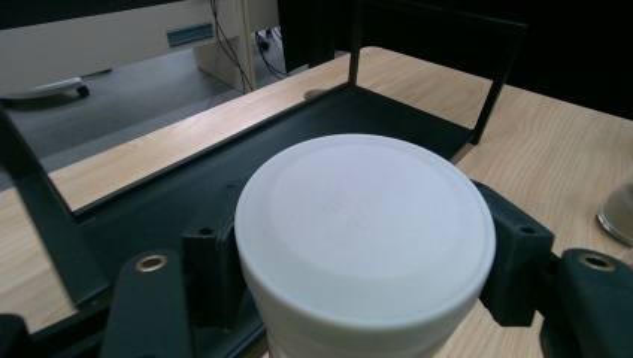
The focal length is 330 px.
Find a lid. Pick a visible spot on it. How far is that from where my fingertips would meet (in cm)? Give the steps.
Where the fingertips would meet: at (344, 201), depth ≈ 11.4 cm
Lid: at (366, 228), depth ≈ 6.7 cm
Ahead = object depth − fingertip depth = 6.7 − 11.4 = -4.7 cm
Right of the fingertips ≈ 0.1 cm
Down from the fingertips ≈ 0.3 cm
Straight-line distance = √(ahead² + right² + down²) = √((-4.7)² + 0.1² + 0.3²) = 4.7 cm
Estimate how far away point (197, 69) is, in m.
2.178
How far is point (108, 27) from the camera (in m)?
1.229
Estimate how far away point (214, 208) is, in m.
0.082
